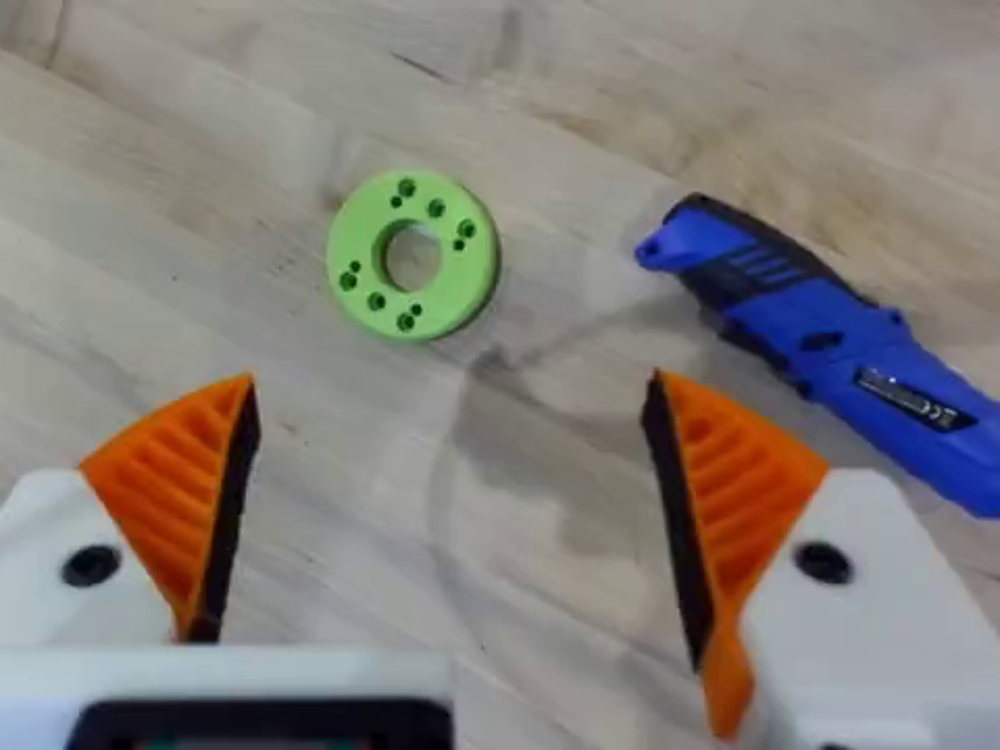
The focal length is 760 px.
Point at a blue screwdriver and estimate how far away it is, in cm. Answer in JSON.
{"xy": [846, 357], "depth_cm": 33.2}
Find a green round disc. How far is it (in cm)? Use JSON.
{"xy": [413, 255], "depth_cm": 41.3}
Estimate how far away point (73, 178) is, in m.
0.458
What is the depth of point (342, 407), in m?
0.428
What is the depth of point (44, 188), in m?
0.462
